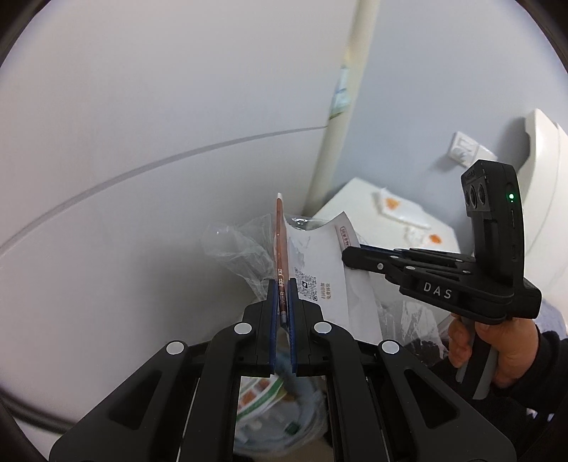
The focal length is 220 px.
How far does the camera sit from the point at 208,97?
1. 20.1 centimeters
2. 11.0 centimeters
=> 1
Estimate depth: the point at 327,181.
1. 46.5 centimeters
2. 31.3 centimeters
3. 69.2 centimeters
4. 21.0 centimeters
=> 3
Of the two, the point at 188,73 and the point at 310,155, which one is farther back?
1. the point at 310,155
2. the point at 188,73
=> 1
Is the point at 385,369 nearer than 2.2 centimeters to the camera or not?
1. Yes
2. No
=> 2
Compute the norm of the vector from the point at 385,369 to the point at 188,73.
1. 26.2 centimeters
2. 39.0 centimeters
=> 1
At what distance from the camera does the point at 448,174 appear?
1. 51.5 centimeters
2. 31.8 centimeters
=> 1
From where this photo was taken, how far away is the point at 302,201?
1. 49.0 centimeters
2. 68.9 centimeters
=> 2
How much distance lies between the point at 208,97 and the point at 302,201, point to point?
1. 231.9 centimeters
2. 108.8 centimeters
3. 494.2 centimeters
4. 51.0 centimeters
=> 4
